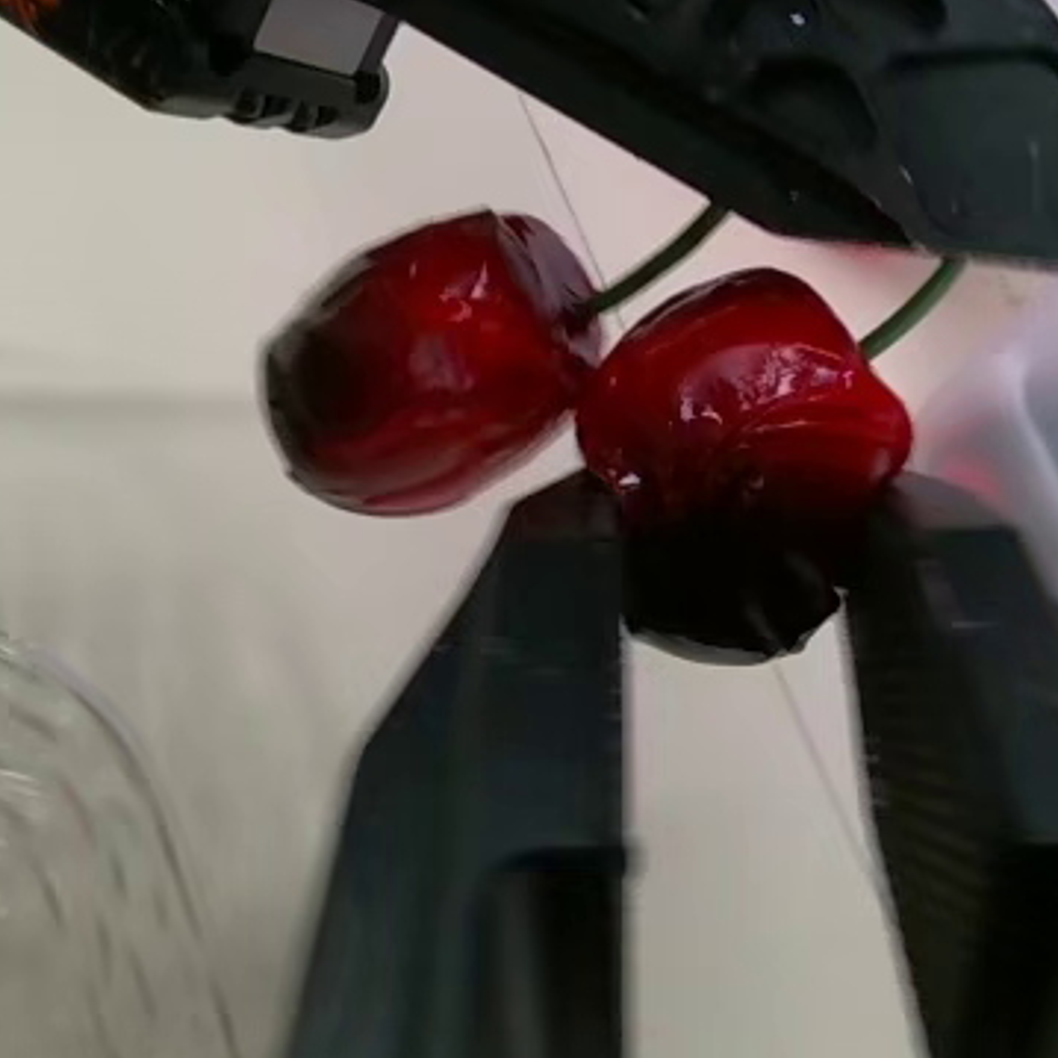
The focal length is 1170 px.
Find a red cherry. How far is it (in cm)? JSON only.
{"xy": [440, 355], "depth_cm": 9.4}
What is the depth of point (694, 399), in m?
0.086
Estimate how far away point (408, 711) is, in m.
0.066
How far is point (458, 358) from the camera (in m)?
0.094
